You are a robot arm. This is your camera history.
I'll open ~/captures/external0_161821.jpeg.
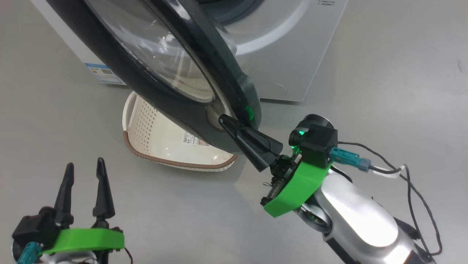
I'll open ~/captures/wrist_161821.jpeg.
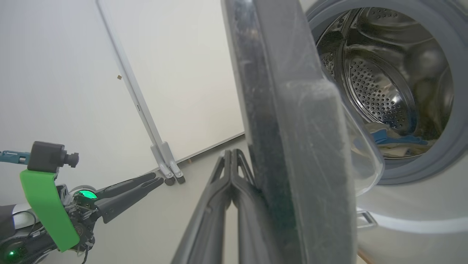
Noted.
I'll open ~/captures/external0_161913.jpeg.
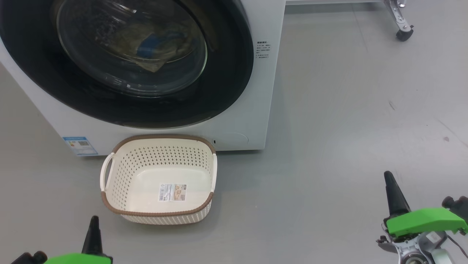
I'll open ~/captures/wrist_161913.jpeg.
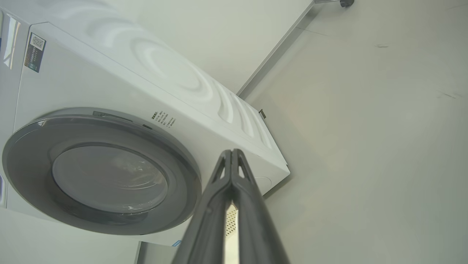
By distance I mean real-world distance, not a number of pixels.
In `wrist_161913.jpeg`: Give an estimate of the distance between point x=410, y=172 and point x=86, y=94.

66.9 centimeters

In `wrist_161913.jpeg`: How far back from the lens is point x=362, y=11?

69.8 centimeters

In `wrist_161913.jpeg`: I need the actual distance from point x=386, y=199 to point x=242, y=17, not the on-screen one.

88.5 centimeters

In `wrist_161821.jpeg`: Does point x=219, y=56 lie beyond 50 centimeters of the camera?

yes

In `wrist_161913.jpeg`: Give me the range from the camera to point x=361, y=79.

56.8 centimeters

